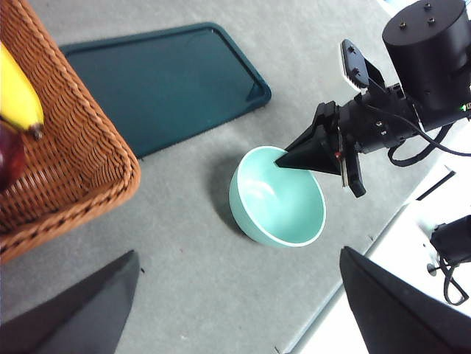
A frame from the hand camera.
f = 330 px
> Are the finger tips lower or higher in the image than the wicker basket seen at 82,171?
In the image, the finger tips appear lower than the wicker basket seen at 82,171.
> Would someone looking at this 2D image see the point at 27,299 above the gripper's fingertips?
No.
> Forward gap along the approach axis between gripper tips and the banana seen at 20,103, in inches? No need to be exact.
Roughly 7 in.
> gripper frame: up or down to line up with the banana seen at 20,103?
For pointing at the banana seen at 20,103, the required vertical shift in gripper coordinates is up.
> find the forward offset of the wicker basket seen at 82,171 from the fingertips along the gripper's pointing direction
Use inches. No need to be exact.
Still 8 in.
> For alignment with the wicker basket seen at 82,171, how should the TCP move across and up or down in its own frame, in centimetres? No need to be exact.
Move the gripper 15 cm to the left and 4 cm down.
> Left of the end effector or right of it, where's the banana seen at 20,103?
It's left for the banana seen at 20,103.
